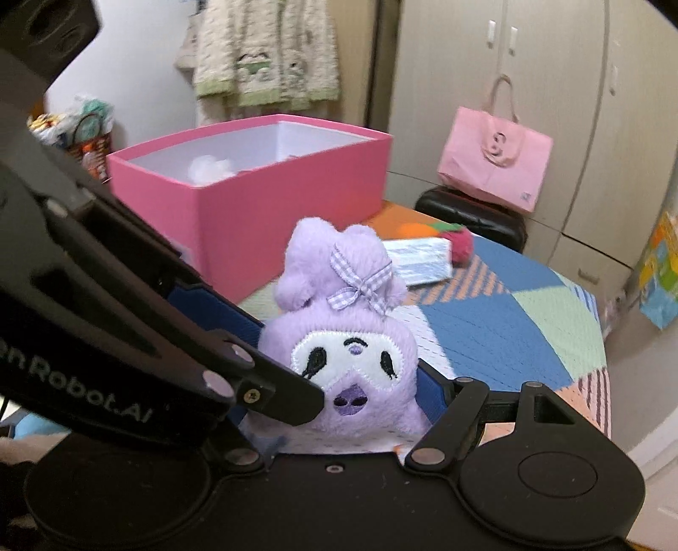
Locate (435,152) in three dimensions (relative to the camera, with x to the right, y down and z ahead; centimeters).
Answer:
(35.1, -49.1, 98.0)

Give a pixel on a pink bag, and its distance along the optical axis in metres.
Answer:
(494, 162), 0.790 metres

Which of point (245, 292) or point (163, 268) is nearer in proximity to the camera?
point (163, 268)

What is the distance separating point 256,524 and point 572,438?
6.7 centimetres

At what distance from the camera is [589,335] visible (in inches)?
10.49

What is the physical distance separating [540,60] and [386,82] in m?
0.565

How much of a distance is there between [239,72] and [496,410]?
1101 millimetres

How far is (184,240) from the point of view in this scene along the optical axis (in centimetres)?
21.4

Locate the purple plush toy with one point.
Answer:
(348,339)

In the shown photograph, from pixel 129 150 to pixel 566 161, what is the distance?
111.8 centimetres

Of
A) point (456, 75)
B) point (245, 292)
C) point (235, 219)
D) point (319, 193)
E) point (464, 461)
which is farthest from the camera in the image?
point (456, 75)

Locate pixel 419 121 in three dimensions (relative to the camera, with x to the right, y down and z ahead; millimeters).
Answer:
(294, -597, 948)

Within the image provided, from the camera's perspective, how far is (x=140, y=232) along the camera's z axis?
0.107m

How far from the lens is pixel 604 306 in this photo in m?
0.832

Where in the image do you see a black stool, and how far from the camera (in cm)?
(470, 218), 83.3 cm

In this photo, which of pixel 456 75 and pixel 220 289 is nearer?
pixel 220 289

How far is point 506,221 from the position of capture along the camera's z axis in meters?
0.809

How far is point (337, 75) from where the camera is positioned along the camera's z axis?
1004mm

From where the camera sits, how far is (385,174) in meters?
0.394

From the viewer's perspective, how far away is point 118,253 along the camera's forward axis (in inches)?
3.93
